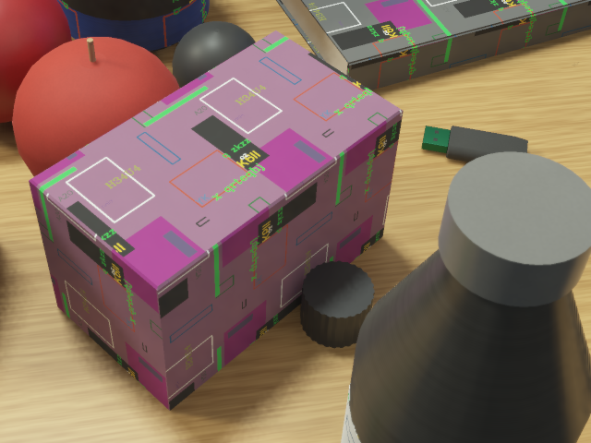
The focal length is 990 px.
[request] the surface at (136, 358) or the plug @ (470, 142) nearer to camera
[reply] the surface at (136, 358)
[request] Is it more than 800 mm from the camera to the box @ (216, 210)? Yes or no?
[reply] no
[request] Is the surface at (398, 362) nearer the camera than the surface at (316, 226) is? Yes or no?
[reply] yes
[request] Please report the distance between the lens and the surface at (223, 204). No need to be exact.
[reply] 338 mm
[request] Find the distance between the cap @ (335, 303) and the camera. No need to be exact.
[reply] 380 mm
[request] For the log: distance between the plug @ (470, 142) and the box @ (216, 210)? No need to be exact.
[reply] 167 mm
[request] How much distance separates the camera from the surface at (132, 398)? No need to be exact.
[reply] 371 mm
